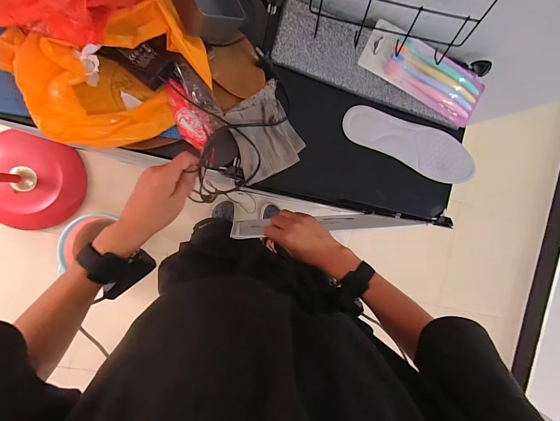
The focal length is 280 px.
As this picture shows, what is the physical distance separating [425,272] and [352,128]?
60.93 inches

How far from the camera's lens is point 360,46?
49.9 centimetres

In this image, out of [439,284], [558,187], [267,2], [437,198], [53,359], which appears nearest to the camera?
[53,359]

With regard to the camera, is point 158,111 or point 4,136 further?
point 4,136

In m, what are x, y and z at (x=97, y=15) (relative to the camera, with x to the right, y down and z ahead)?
(-0.243, -0.259, 0.376)

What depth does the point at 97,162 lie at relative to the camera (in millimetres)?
1259

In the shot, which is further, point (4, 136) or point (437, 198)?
point (4, 136)

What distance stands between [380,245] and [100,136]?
1715mm

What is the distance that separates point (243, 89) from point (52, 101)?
259 millimetres

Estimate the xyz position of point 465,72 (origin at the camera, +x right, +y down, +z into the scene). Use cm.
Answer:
(34.7, -25.9, 52.9)

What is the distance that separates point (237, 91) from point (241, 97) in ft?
0.039

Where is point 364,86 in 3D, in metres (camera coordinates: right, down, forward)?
(0.151, -0.221, 0.505)

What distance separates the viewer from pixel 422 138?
1.735 feet

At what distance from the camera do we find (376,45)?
496mm

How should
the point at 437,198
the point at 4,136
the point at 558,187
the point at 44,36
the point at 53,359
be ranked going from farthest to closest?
1. the point at 558,187
2. the point at 4,136
3. the point at 437,198
4. the point at 44,36
5. the point at 53,359

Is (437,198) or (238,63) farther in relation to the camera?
(437,198)

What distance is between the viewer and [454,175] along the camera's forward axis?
0.533m

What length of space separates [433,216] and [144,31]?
0.570m

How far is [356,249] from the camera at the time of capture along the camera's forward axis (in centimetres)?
190.2

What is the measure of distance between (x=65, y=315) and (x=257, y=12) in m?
0.514

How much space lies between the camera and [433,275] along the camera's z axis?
1744mm

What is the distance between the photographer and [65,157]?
48.53 inches

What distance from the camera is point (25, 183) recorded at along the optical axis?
1169 mm
